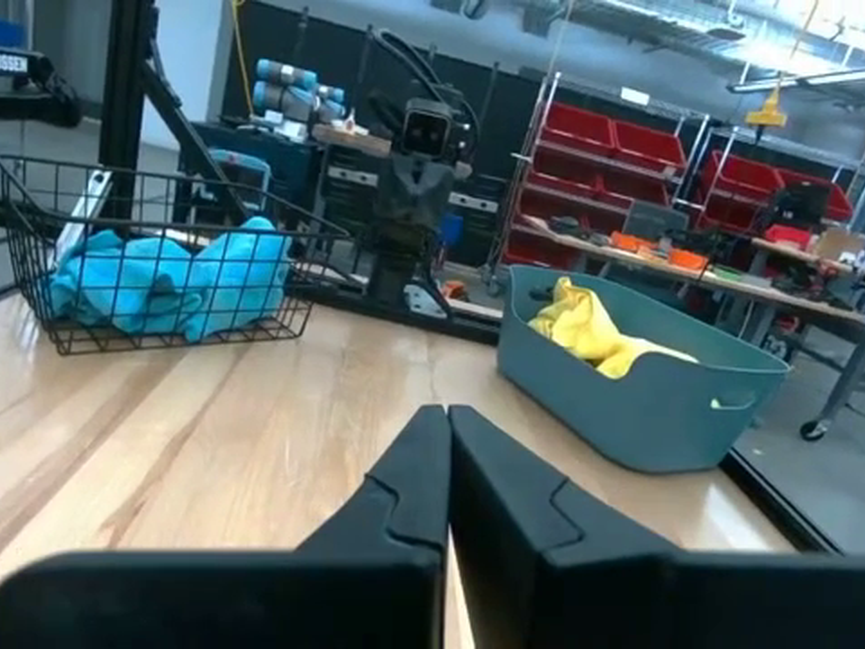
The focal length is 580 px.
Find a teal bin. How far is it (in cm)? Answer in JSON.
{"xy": [662, 417], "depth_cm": 49.1}
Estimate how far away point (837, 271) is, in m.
3.10
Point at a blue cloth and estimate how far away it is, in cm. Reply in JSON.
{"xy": [132, 285], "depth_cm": 50.6}
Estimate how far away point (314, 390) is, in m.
0.52
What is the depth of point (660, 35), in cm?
430.1
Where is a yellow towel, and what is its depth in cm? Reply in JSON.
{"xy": [573, 321], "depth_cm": 60.7}
